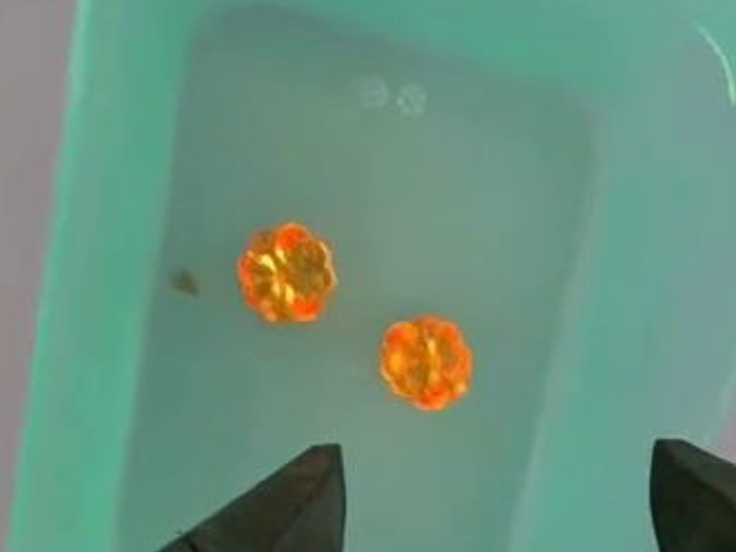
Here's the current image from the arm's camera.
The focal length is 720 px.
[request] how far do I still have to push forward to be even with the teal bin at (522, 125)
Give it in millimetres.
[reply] About 103 millimetres
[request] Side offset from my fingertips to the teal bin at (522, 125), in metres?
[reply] Right 0.014 metres
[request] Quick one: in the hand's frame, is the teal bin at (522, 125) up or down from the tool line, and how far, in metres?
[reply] Up 0.049 metres
